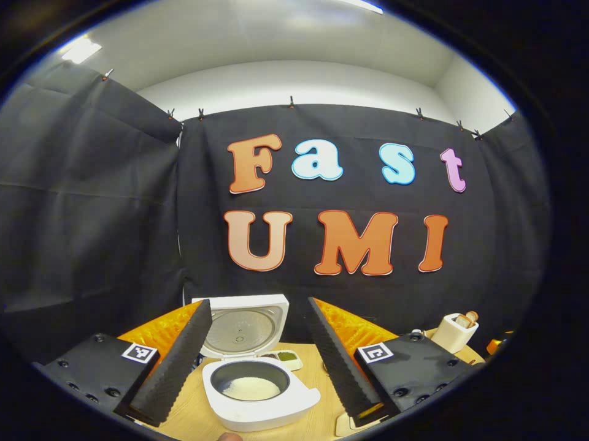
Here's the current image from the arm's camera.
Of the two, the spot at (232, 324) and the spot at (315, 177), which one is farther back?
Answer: The spot at (315, 177), by depth.
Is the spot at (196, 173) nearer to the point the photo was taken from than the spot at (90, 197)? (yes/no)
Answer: no
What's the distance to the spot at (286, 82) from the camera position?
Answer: Approximately 1.017 metres.
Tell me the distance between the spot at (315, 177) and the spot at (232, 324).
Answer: approx 0.745 metres
